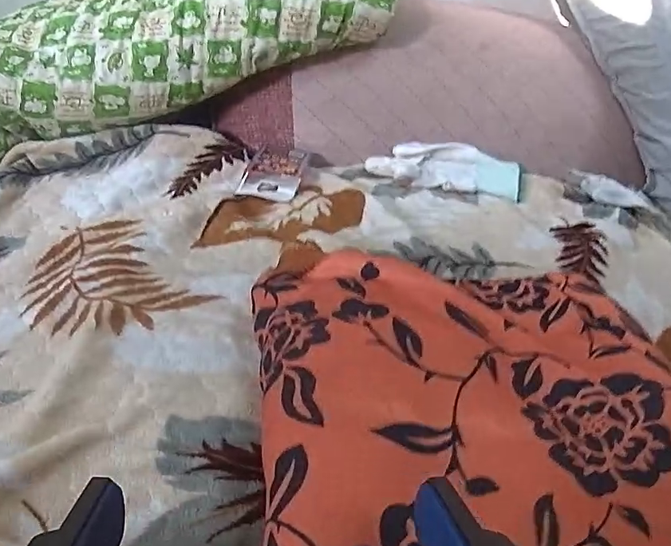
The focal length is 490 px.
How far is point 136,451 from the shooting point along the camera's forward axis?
219 millimetres

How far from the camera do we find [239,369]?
27.8 cm

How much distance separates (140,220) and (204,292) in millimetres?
120

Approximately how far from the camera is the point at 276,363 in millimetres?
216

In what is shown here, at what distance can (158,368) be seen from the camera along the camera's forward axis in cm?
27.0

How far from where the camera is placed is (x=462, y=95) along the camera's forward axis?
1.762ft

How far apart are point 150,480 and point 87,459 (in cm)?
3.6

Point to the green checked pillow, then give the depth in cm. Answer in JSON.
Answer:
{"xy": [140, 46], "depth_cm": 42.0}

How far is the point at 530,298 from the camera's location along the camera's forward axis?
0.911ft

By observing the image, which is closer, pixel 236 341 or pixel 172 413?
pixel 172 413

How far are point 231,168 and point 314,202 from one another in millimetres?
110

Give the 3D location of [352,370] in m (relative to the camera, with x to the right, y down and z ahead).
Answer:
(0.007, 0.041, 0.205)

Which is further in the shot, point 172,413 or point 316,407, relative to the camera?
point 172,413

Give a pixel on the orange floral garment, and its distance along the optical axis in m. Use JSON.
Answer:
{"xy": [491, 446], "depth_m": 0.177}

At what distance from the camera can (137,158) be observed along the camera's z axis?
0.480 m

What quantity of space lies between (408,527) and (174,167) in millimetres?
440

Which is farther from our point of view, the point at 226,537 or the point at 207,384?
the point at 207,384

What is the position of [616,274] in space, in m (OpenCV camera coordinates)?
(0.265, -0.010, 0.408)

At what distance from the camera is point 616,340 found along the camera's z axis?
0.242 metres
